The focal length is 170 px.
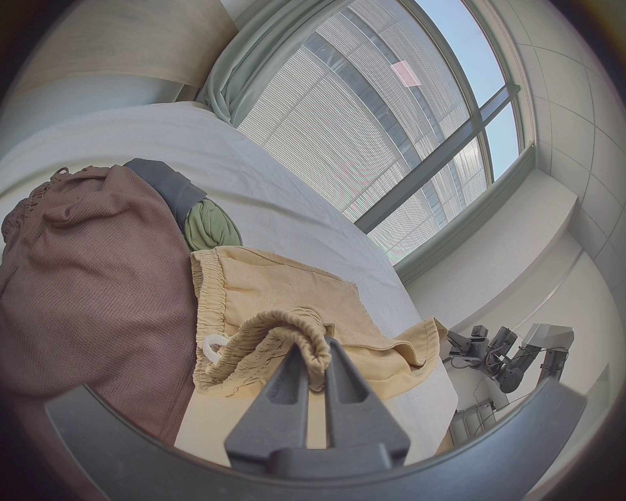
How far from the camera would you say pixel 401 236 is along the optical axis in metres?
1.69

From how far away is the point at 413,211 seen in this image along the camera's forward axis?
1.50 metres

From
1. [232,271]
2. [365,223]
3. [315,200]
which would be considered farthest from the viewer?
[365,223]

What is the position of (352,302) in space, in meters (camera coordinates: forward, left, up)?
(0.461, -0.113, -0.148)

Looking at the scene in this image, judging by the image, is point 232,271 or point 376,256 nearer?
point 232,271

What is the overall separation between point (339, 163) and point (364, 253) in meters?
0.72

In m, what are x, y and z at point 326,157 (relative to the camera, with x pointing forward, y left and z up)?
(1.155, -0.104, 0.691)

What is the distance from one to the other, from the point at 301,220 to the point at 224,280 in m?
0.44

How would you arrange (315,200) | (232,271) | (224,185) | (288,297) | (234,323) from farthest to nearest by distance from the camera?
1. (315,200)
2. (224,185)
3. (288,297)
4. (232,271)
5. (234,323)

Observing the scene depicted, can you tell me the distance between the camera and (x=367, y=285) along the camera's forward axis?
66.5 cm

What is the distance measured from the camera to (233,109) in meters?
0.73

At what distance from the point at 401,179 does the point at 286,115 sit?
1091 millimetres

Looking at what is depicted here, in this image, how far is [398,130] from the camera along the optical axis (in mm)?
1055

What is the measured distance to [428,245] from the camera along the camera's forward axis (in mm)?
1639

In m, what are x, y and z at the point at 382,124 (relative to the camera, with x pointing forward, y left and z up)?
(1.019, -0.520, 0.933)

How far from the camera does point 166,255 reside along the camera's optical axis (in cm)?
15.8

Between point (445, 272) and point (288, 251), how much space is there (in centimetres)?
214.1

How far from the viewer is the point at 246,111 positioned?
79.4 cm

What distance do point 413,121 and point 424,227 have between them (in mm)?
1082

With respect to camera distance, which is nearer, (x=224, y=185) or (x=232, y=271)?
(x=232, y=271)

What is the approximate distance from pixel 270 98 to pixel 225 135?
0.48 meters

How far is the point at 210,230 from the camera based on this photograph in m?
0.23

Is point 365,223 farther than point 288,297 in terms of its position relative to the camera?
Yes
